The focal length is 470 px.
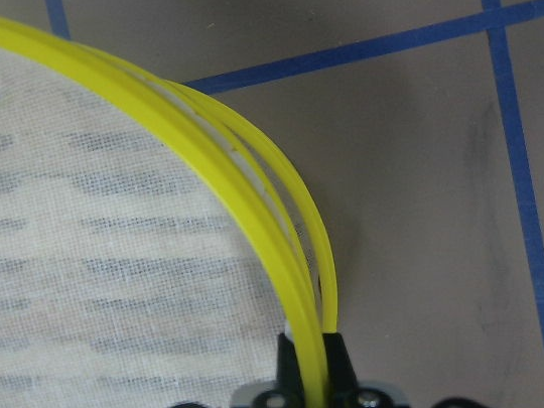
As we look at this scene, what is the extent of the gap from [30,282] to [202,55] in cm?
15.6

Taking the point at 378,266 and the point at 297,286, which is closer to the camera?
the point at 297,286

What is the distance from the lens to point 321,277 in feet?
0.859

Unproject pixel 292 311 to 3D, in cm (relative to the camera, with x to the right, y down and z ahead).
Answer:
(0.6, 2.9, 12.7)

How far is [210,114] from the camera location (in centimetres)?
14.9

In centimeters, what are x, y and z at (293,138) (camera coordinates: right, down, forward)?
(1.3, -3.8, 26.7)

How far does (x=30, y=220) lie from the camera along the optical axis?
16.6cm

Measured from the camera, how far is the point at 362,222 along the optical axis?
269mm

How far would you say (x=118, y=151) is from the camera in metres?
0.158

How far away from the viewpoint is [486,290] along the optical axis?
0.268 metres

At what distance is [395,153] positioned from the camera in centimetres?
26.4

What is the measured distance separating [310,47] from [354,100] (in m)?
0.039

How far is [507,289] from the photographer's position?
267mm

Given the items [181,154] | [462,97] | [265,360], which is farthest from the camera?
[462,97]

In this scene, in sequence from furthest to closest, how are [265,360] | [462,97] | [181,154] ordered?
[462,97] > [265,360] > [181,154]

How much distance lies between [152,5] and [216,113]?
0.082 m

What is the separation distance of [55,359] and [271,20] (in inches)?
7.87

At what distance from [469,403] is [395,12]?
214mm

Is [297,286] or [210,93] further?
[210,93]

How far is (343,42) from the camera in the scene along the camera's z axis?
260 mm

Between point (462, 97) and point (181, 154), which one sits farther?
point (462, 97)

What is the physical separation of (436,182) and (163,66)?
0.560 feet

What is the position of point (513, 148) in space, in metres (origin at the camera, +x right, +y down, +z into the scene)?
(0.136, -0.031, 0.259)
